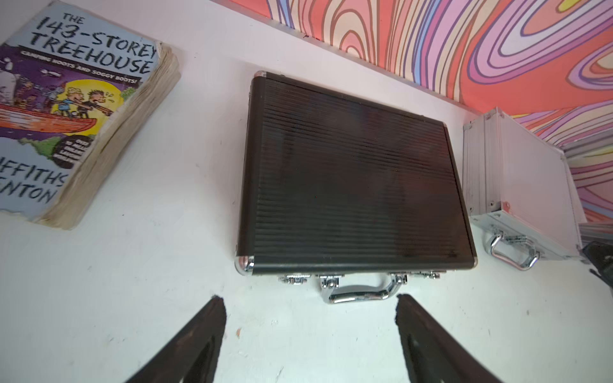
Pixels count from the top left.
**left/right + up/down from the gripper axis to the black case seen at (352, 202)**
The gripper should go 4.9 centimetres to the right and 3.1 centimetres down.

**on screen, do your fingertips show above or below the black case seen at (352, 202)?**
The fingertips appear below the black case seen at (352, 202) in the frame.

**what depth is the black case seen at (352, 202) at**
Maybe 23.6 centimetres.

